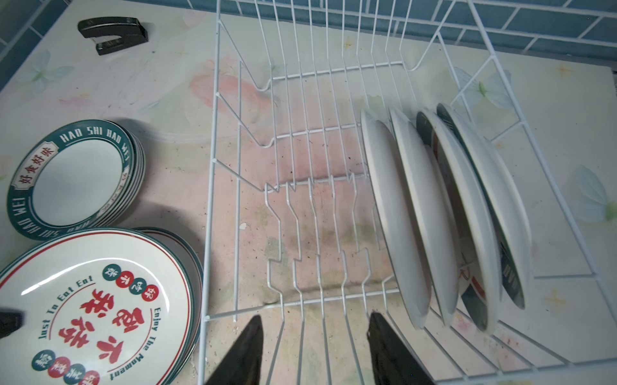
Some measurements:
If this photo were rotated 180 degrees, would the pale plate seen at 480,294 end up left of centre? yes
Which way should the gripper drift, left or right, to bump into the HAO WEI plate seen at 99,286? left
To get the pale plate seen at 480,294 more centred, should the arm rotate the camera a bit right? yes
